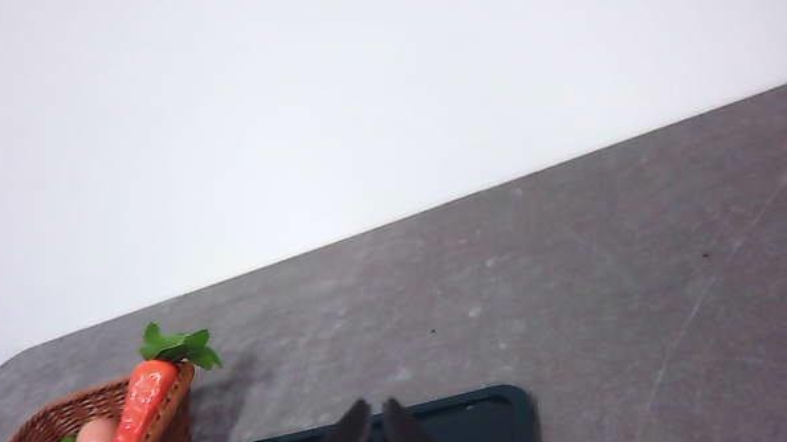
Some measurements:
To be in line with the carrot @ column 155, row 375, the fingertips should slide 19 cm left.
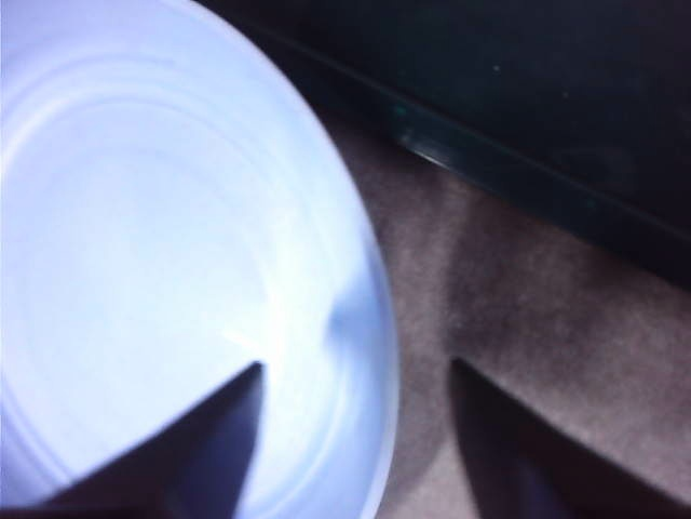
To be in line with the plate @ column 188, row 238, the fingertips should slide 5 cm left.
